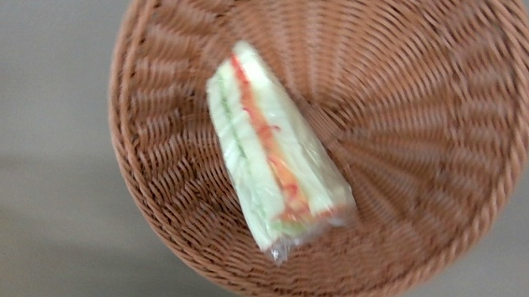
The real width of the sandwich near column 275, row 176 is roughly 0.058 m.
From where the picture was taken, the sandwich near column 275, row 176 is about 0.205 m away.
